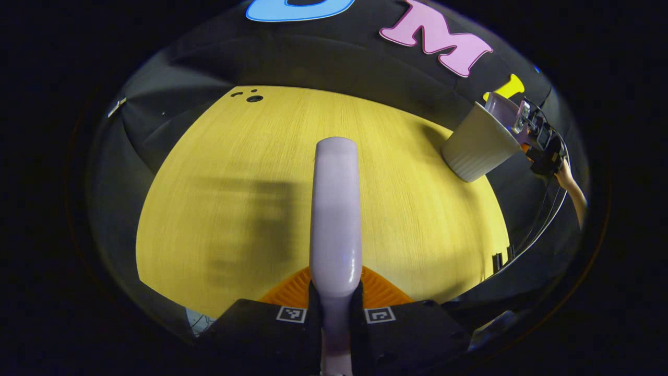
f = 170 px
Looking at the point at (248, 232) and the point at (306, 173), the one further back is the point at (306, 173).
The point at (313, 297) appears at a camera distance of 87mm.
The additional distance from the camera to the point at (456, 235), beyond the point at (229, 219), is 83mm.
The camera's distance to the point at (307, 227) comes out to 248mm.
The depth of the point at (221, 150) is 285mm.
